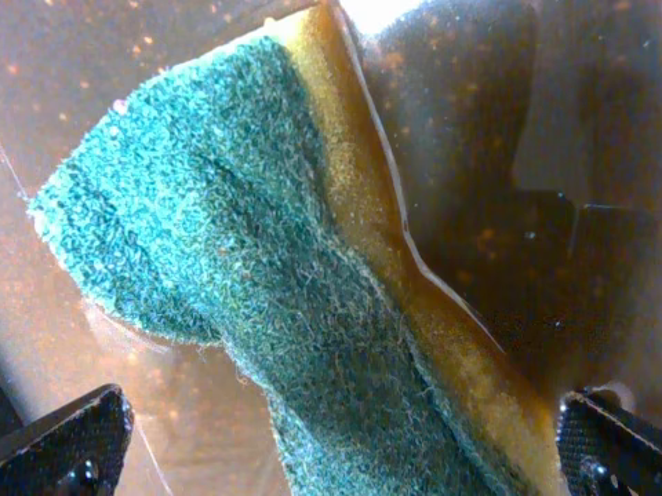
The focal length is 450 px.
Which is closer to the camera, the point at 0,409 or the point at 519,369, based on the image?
the point at 519,369

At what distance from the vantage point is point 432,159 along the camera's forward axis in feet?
0.27

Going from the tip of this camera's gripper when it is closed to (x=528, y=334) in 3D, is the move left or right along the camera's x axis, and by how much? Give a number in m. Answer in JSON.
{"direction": "right", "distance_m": 0.038}

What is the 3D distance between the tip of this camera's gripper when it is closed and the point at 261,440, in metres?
0.03

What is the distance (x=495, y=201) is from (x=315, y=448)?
0.06m

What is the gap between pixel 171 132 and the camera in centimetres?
8.2

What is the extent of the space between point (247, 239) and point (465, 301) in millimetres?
45

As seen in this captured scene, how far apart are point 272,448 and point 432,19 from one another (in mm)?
102

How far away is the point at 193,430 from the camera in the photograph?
11.7 cm

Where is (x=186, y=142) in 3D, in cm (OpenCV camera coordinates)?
(-2.6, -1.9, 8.2)

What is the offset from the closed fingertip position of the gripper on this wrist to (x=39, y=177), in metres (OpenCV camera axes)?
(-0.065, -0.050, 0.003)

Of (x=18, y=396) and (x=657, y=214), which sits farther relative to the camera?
(x=18, y=396)

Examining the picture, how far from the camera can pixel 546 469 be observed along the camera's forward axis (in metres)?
0.10

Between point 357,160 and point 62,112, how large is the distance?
0.06 m

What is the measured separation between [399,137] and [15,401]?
0.413 ft

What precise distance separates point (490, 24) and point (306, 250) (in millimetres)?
50

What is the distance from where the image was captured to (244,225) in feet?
0.28

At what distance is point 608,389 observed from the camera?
8.9 centimetres

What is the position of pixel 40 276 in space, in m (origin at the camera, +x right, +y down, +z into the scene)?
(-0.070, 0.007, 0.108)

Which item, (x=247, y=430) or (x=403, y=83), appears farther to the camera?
(x=247, y=430)

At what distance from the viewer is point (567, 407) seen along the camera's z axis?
9.0 centimetres

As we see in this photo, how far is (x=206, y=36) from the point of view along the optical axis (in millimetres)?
80

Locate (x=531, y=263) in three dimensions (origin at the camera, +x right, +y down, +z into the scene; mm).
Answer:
(38, 3, 84)

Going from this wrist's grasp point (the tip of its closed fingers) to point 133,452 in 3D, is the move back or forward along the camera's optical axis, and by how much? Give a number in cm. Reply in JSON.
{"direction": "forward", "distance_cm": 3.0}

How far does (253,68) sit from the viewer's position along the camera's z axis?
0.259ft
